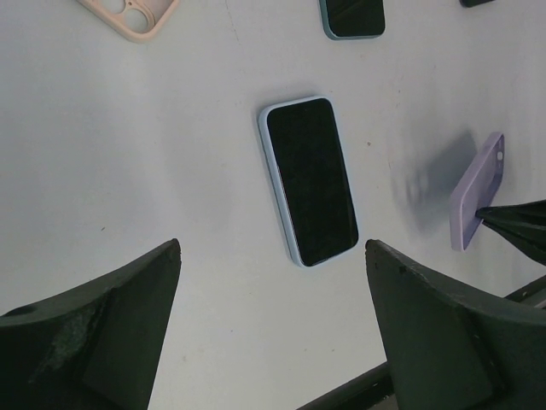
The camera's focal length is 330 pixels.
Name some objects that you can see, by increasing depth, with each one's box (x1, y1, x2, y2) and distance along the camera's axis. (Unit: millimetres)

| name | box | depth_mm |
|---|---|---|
| light blue smartphone | [258, 97, 358, 267] | 293 |
| black plastic part | [476, 201, 546, 265] | 341 |
| black plastic part | [299, 363, 393, 410] | 377 |
| black plastic part | [506, 276, 546, 303] | 496 |

